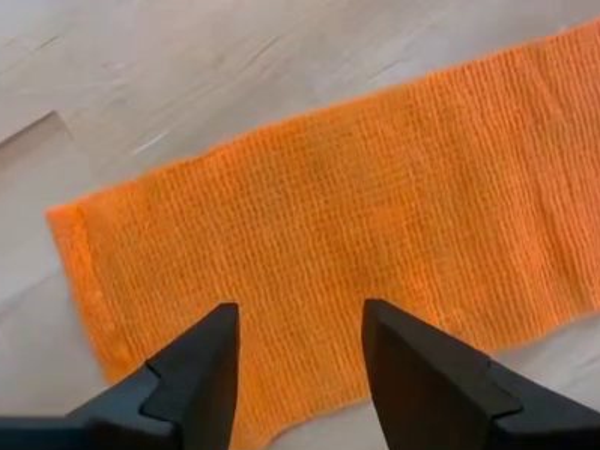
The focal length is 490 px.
Input: Which is the far one, the point at x=573, y=197 or the point at x=106, y=354?
Output: The point at x=573, y=197.
Input: Based on this photo, what's the distance between the point at x=53, y=351 and the point at x=573, y=197? [mm]
Output: 200mm.
Input: Verify: the point at x=495, y=289 has smaller depth from the camera than the point at x=53, y=351.
Output: No.
Input: Estimate the camera's range to the point at x=543, y=372. [mm]
Output: 194mm.
